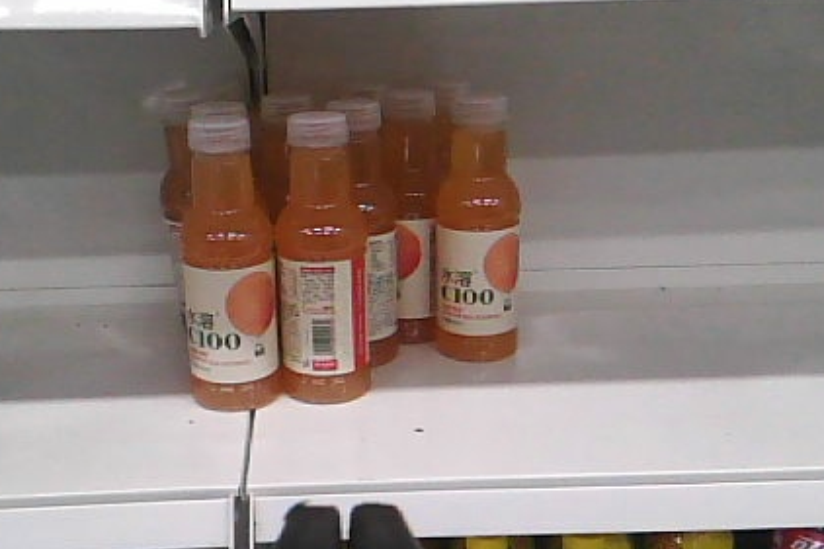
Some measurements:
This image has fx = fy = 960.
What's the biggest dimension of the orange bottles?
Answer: 0.199 m
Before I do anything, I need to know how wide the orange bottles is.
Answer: 0.059 m
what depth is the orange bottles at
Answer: 0.644 m
